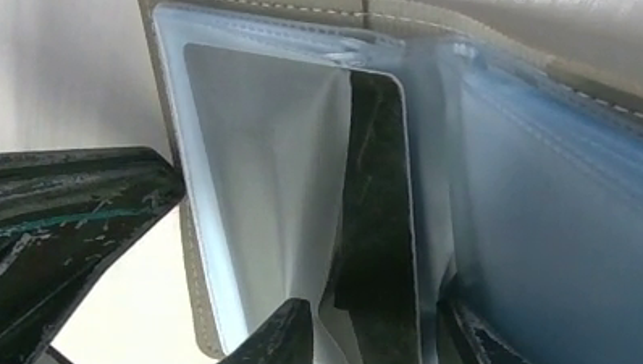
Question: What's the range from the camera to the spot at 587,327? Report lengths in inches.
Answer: 4.5 in

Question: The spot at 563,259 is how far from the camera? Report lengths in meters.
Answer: 0.114 m

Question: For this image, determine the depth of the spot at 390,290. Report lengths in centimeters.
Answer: 14.1 cm

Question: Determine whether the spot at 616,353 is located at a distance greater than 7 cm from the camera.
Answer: Yes

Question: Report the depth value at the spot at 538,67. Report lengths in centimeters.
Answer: 11.6 cm

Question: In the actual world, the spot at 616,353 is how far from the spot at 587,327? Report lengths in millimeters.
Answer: 6 mm

